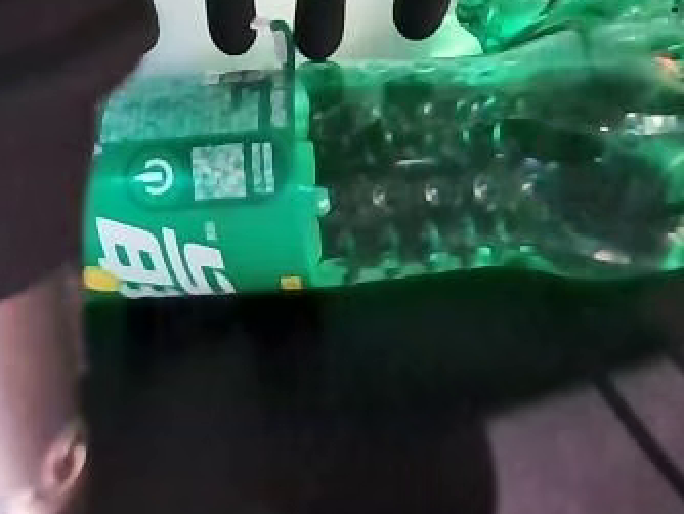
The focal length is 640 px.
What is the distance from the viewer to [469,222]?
0.169 m

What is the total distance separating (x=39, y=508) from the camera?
0.077 m

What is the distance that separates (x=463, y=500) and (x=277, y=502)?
0.041 m

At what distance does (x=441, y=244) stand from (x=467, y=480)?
0.054 metres

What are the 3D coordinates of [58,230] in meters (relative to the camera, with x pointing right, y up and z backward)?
(-0.028, 0.003, -0.061)

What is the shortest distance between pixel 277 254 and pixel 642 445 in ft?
0.298

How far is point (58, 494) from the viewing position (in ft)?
0.259

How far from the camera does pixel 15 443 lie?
7.0 centimetres

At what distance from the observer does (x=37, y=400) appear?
0.070 metres

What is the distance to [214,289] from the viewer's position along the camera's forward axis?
16.9cm

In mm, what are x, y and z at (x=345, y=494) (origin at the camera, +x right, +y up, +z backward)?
(0, -53, -154)

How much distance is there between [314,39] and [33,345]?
11.6 cm

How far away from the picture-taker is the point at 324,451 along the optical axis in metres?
0.162

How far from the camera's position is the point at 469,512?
15.1cm

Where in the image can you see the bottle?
(424, 179)

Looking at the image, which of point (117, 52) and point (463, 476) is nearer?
point (117, 52)
